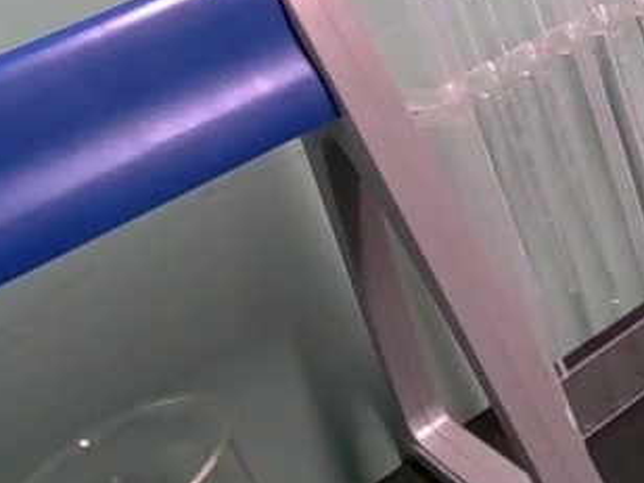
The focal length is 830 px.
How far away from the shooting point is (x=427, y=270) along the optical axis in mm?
305

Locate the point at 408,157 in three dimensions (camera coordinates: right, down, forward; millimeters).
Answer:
(31, -30, 293)

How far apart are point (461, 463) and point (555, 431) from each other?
125mm

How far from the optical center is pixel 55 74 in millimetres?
261

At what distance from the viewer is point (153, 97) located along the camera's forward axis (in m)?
0.269

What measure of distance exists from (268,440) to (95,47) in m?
0.281

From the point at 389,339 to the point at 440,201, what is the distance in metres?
0.147

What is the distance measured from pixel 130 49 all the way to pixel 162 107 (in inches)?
0.85

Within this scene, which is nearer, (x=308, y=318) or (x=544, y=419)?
(x=544, y=419)

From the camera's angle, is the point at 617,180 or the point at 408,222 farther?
the point at 617,180

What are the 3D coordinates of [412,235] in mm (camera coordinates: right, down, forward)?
(33, -3, 298)

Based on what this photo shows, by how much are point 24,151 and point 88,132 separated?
0.020m

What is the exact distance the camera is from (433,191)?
298 millimetres

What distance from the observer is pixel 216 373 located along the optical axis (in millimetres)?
464

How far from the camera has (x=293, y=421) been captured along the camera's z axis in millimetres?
483

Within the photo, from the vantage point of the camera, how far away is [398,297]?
0.421 m

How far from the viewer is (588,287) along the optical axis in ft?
1.586

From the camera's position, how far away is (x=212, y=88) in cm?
27.5

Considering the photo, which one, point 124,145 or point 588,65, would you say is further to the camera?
point 588,65

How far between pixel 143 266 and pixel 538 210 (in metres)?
0.218

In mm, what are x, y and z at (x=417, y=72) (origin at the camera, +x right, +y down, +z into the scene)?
(54, -97, 462)
